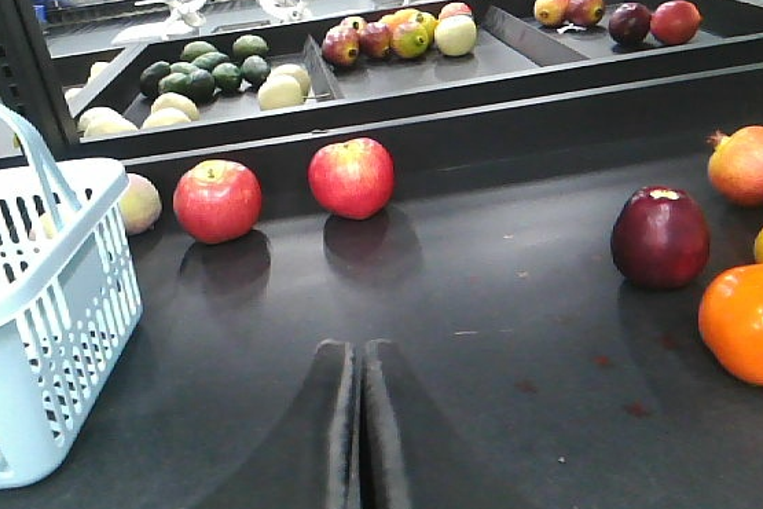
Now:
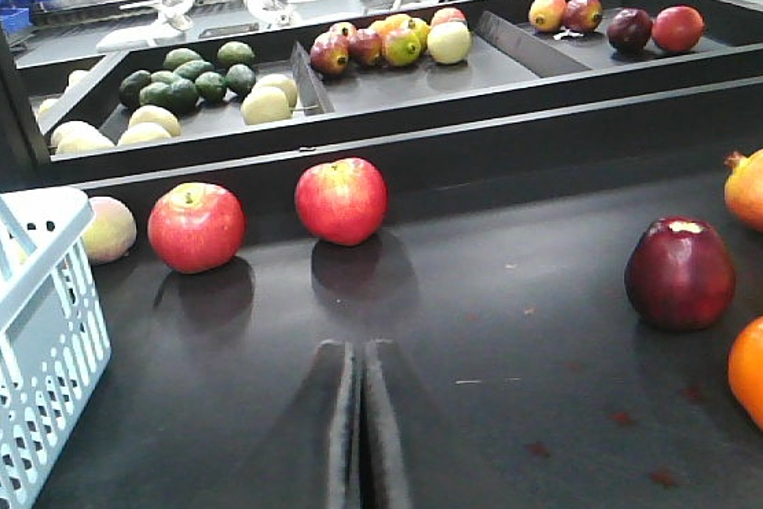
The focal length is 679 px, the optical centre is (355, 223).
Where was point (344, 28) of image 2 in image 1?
[355, 21]
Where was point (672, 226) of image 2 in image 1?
[653, 193]
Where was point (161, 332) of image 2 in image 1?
[186, 293]
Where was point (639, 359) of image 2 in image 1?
[622, 313]
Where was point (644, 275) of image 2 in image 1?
[626, 238]
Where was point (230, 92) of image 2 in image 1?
[245, 83]
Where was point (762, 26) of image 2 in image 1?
[756, 19]
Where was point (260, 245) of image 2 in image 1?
[276, 220]
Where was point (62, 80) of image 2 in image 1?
[83, 71]
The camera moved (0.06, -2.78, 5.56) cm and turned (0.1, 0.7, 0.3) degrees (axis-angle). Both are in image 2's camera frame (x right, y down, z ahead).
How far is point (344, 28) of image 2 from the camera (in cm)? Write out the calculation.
Match in image 1: (355, 21)
Lens distortion: small
Without the rotation = (355, 21) rotated by (-0.1, -0.7, -0.3) degrees = (346, 22)
Disparity in y = 22 - 28 = -6 px, too small to triangulate
Depth by eye ≈ 149.3 cm
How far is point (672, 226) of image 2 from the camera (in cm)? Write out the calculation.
Match in image 1: (653, 193)
Lens distortion: small
Without the rotation = (653, 193) rotated by (-0.1, -0.7, -0.3) degrees = (643, 193)
Disparity in y = 193 - 226 = -33 px
Pixels from centre = 193 - 223 = -30 px
Depth = (focal length * move down - pixels from centre * move ahead) / disparity = (679 * (-2.78) - (-30) * 5.56) / (-33) = (-1887.62 - (-166.8)) / (-33) = -1720.82 / (-33) = 52.1 cm
